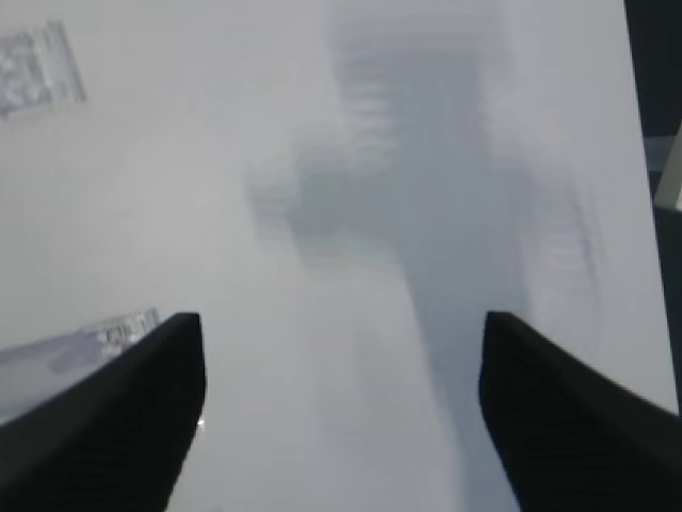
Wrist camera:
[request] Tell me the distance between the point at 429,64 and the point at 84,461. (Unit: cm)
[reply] 23.4 centimeters.
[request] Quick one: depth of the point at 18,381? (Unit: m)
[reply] 0.267 meters.
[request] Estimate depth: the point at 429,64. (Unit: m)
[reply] 0.258 meters.
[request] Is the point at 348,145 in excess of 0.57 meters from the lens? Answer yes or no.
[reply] No.
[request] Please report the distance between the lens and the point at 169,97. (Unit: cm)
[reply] 24.9 centimeters.
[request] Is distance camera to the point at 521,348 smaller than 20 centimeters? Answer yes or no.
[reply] Yes.
